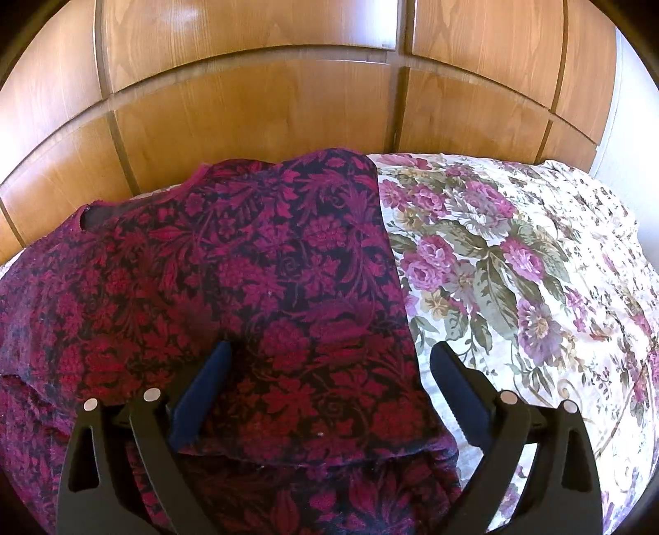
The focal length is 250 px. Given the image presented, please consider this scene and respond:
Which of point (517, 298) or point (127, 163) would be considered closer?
point (517, 298)

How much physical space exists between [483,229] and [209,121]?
1.096ft

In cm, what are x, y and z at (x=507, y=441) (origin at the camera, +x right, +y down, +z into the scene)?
(4.8, 4.5, 4.5)

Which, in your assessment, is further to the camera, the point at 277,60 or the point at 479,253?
the point at 277,60

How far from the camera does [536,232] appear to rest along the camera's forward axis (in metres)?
0.208

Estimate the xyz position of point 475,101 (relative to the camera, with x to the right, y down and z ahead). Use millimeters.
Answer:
(236, -280, 285)

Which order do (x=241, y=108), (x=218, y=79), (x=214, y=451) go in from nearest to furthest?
(x=214, y=451), (x=218, y=79), (x=241, y=108)

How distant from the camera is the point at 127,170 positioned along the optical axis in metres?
0.256

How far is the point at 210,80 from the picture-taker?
21.1cm

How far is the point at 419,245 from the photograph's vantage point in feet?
0.591

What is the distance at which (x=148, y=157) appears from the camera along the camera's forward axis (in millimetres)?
256

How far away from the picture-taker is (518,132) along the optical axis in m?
0.330

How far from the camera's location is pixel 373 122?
0.304 metres

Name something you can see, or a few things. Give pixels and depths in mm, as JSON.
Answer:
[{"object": "floral bedspread", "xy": [515, 268], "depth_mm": 173}, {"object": "wooden headboard", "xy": [268, 107], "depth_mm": 260}]

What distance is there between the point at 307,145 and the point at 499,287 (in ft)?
0.939

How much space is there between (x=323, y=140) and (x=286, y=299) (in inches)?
10.75

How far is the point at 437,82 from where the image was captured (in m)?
0.261

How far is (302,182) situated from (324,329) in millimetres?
77
